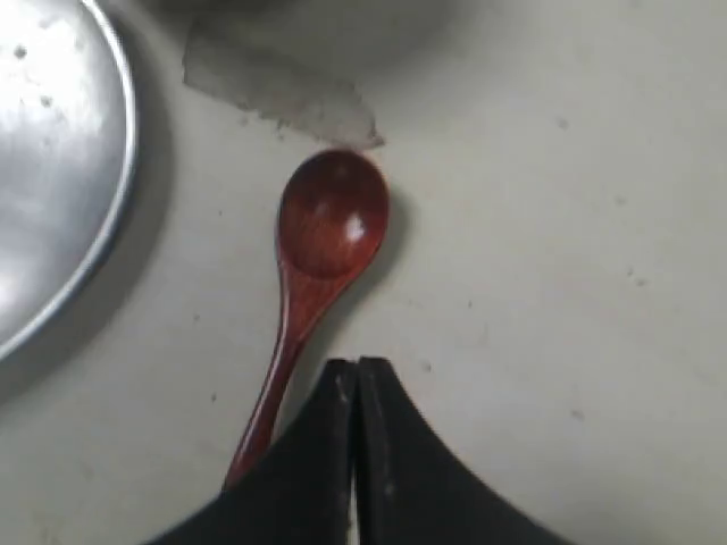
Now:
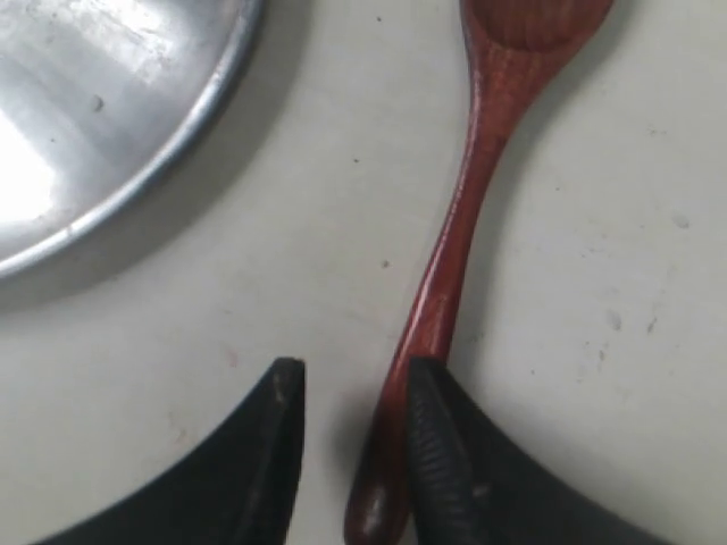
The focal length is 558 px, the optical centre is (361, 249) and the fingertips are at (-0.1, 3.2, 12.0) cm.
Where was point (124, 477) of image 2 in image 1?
out of view
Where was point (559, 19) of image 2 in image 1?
[346, 251]
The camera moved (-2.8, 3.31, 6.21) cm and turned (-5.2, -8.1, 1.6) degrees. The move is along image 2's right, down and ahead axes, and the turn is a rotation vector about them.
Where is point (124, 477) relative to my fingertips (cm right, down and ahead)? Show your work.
In image 1: out of view, so can't triangulate
Depth ≈ 13.5 cm
Right of the camera = (x - centre x) × depth / focal length = (124 - 361) × 13.5 / 558 = -5.7 cm
Down from the camera = (y - centre y) × depth / focal length = (477 - 249) × 13.5 / 558 = 5.5 cm
From the fingertips = (right, down, depth) - fingertips = (-5.7, 5.5, 13.5) - (-0.1, 3.2, 12.0) = (-5.6, 2.3, 1.5) cm
Between the fingers? no
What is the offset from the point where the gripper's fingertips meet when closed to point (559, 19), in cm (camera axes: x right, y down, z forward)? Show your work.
In image 1: (346, 251)
Lens distortion: small
With the camera's turn undone = (346, 251) rotated by (5.2, 8.1, -1.6) degrees = (425, 199)
Parallax in y = 199 - 19 = 180 px
Pixels from centre = 199 - 249 = -50 px
Depth = (focal length × move down - pixels from centre × move ahead) / parallax = (558 × 3.31 - (-50) × 6.21) / 180 = (1846.98 - (-310.5)) / 180 = 2157.48 / 180 = 12.0 cm
Right of the camera = (x - centre x) × depth / focal length = (559 - 361) × 12.0 / 558 = 4.3 cm
Down from the camera = (y - centre y) × depth / focal length = (19 - 249) × 12.0 / 558 = -4.9 cm
From the fingertips = (right, down, depth) - fingertips = (4.3, -4.9, 12.0) - (-0.1, 3.2, 12.0) = (4.4, -8.1, 0.0) cm
Between the fingers? no
